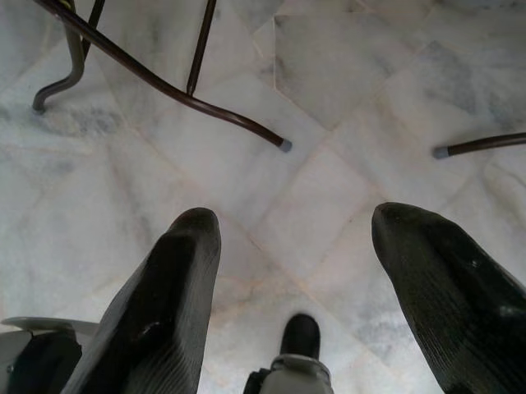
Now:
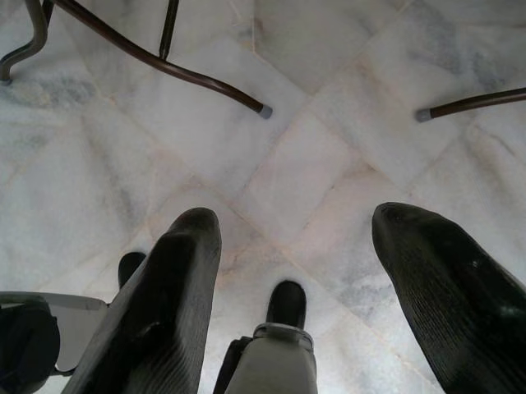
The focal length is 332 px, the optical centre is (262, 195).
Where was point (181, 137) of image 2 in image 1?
[202, 167]
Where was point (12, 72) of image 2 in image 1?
[46, 103]
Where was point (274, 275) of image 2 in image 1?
[290, 308]
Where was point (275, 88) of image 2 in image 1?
[295, 122]
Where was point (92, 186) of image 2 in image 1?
[114, 213]
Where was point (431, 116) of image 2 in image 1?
[449, 153]
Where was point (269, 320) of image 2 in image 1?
[284, 353]
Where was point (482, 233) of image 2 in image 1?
hidden
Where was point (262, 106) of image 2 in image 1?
[282, 140]
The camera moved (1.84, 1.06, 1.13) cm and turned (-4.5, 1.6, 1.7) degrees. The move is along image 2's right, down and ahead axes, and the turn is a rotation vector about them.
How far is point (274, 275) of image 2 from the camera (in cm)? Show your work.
Match in image 1: (290, 308)
Lens distortion: small
Corrected for the turn = (290, 308) rotated by (4.5, -1.6, -1.7) degrees = (283, 279)
Disparity in x = 283 − 274 = 9 px, too small to triangulate
Estimated depth ≈ 64.3 cm
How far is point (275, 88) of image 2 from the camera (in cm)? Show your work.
Match in image 1: (295, 122)
Lens distortion: small
Corrected for the turn = (295, 122) rotated by (4.5, -1.6, -1.7) degrees = (284, 93)
Disparity in x = 284 − 275 = 9 px, too small to triangulate
Estimated depth ≈ 71.5 cm
